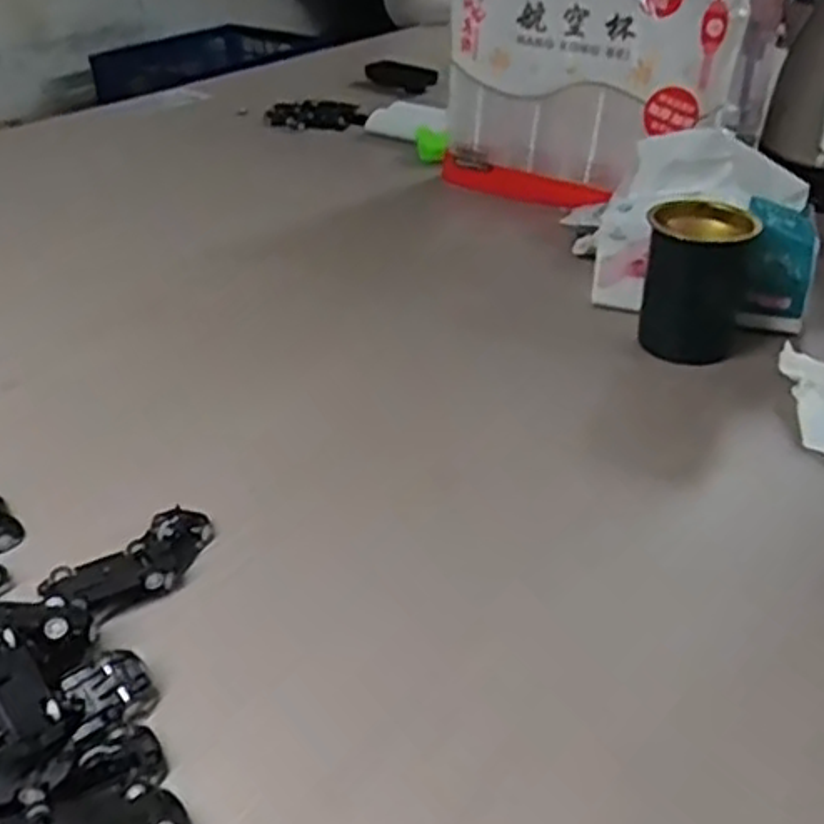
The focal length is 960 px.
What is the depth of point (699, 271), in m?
0.658
